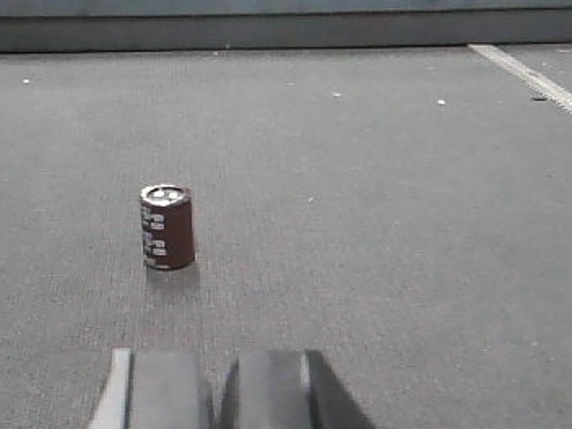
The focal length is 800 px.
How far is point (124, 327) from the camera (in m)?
0.400
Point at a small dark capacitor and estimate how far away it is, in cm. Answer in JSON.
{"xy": [166, 229], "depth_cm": 43.9}
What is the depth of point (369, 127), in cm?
66.5
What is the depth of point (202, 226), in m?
0.501
